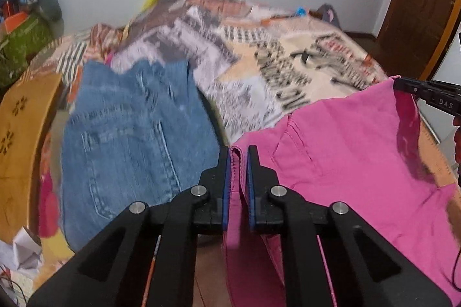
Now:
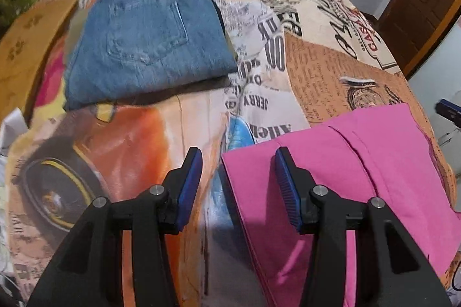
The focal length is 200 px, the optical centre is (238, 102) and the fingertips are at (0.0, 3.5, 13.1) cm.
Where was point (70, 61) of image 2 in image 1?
[59, 208]
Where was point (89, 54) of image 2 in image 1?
[76, 213]
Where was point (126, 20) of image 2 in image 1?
[104, 163]
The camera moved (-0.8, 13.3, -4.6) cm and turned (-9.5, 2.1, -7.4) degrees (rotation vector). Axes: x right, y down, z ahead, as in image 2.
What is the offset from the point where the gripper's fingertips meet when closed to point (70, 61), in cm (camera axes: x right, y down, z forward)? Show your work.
Same point in image 1: (59, 208)
Lens distortion: too large to triangulate
Depth ≈ 19.3 cm
Right of the camera ≈ -22.8 cm
Down from the camera ≈ -5.5 cm
Offset = (right, down, depth) - fingertips = (-22.8, -5.5, 19.3) - (0.0, 3.5, 13.1) = (-22.8, -9.0, 6.2) cm
Between the fingers? no
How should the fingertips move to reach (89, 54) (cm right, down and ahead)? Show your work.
Same point in image 1: (76, 213)
Lens distortion: too large to triangulate
Depth ≈ 19.7 cm
Right of the camera ≈ -19.1 cm
Down from the camera ≈ -6.1 cm
Offset = (right, down, depth) - fingertips = (-19.1, -6.1, 19.7) - (0.0, 3.5, 13.1) = (-19.1, -9.6, 6.6) cm
Between the fingers? no
